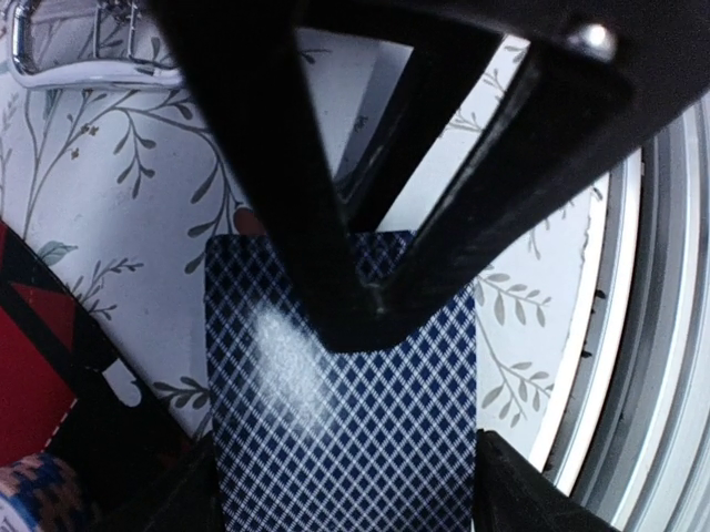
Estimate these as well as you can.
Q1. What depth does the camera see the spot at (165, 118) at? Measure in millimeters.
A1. It's roughly 106 mm from the lens.

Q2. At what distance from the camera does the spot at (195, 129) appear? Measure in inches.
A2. I'd estimate 4.1 in.

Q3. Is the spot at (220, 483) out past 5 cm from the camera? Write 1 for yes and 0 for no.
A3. 1

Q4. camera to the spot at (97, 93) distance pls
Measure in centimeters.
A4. It's about 10.6 cm away.

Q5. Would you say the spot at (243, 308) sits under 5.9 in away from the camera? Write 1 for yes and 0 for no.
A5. 1

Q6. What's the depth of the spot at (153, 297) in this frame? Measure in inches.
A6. Close to 3.9 in.

